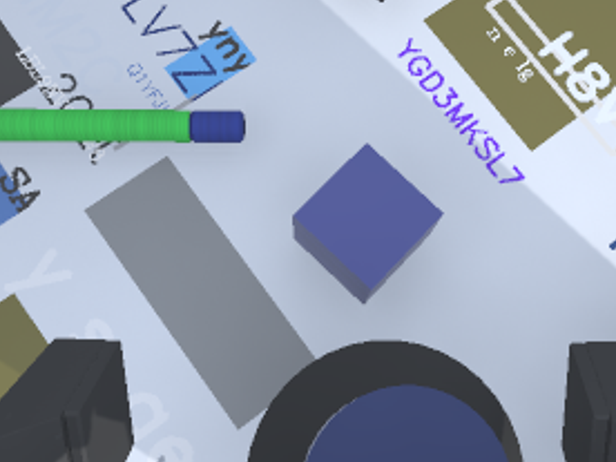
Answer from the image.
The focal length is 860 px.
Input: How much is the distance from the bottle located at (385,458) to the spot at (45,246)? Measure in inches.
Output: Straight line: 5.3in.
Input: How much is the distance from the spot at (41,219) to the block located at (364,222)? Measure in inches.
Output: Straight line: 3.4in.
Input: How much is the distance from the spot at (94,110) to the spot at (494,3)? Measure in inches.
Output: Straight line: 4.6in.
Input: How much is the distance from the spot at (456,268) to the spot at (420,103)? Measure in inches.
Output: Straight line: 1.9in.
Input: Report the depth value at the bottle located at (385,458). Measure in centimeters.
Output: 12.2cm or so.
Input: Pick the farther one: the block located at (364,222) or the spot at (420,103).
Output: Probably the spot at (420,103).
